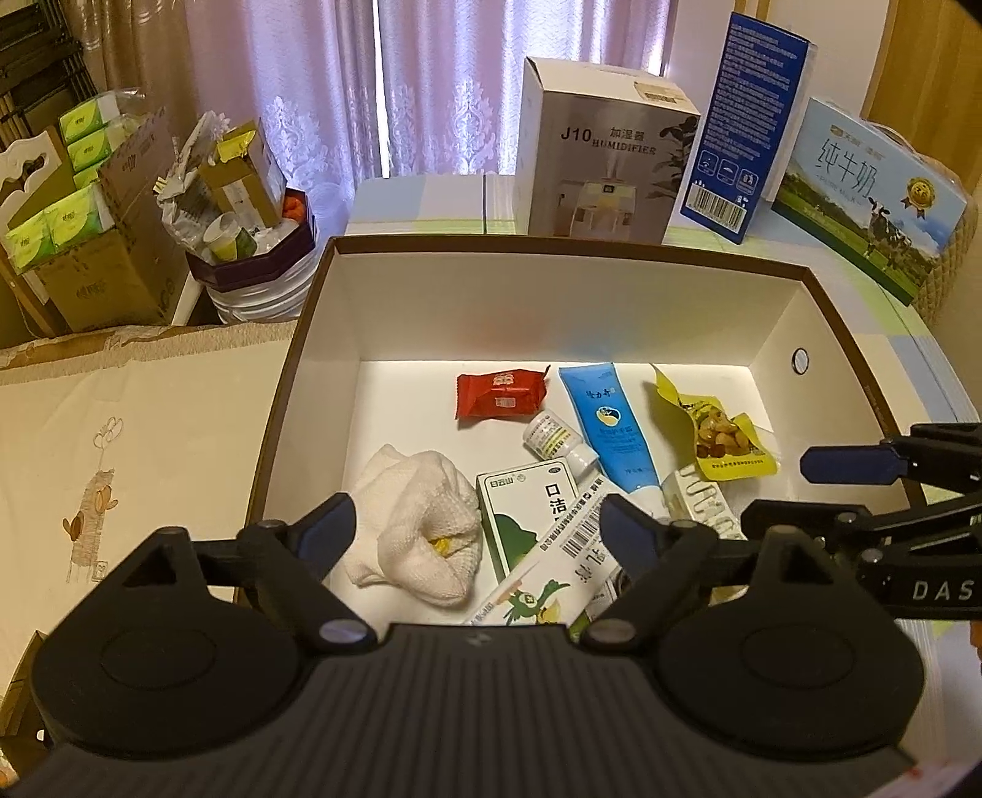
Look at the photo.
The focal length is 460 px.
The width across the red foil snack packet works out to 1.3 in.
Physically, the red foil snack packet is about 2.4 in in length.
Of the pair the small white pill bottle and the long white barcoded carton located at column 553, row 565, the one farther out is the small white pill bottle.
In this photo, of the red foil snack packet and the tall blue printed box, the more distant one is the tall blue printed box.
The nearer to the camera, of the blue-and-white tube and the green-and-white carton located at column 528, row 522, is the green-and-white carton.
